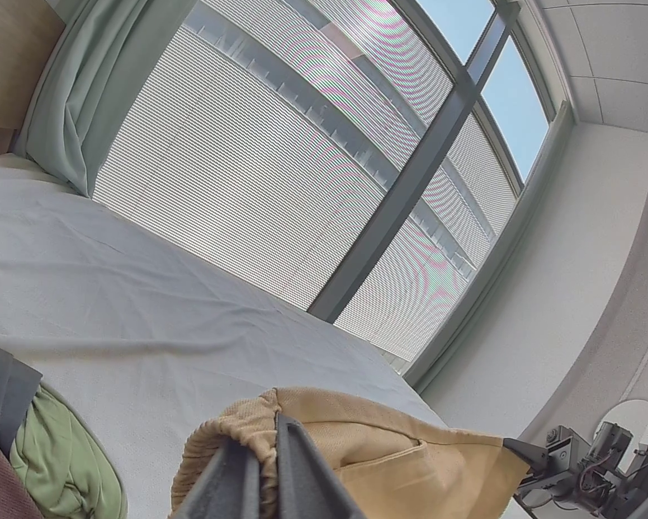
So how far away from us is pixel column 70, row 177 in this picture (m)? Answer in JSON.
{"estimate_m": 0.68}
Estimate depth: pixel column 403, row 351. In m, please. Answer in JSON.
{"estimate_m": 2.05}
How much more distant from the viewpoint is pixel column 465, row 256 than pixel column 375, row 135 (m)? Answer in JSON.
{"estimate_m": 0.58}
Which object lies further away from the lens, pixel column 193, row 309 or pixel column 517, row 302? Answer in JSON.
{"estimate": "pixel column 517, row 302"}
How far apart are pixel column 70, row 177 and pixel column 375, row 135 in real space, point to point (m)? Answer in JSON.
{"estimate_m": 1.38}
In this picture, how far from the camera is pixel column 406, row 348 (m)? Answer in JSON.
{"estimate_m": 2.06}
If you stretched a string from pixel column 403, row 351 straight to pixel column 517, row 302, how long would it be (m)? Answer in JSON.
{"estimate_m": 0.90}
